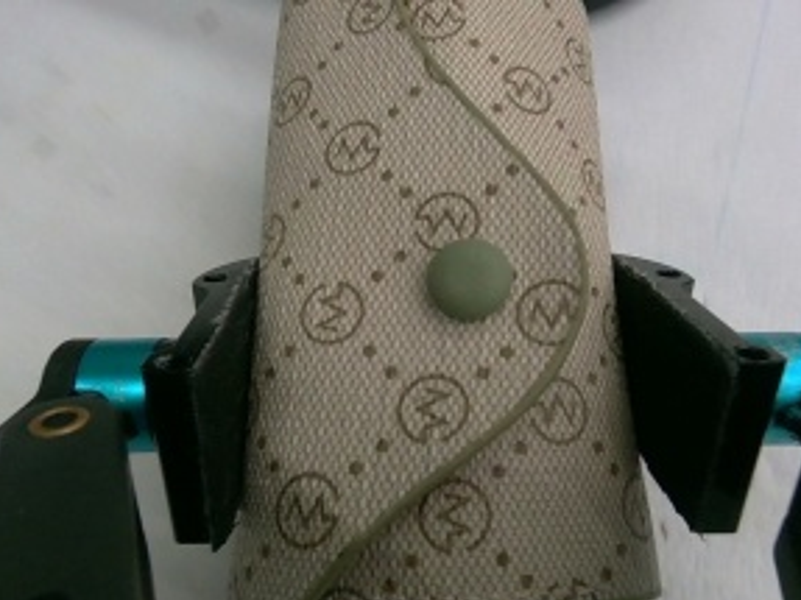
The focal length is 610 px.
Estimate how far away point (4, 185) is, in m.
0.13
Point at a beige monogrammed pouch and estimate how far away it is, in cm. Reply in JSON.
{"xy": [442, 509], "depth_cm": 7.4}
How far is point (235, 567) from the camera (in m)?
0.08
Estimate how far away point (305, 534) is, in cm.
7.5
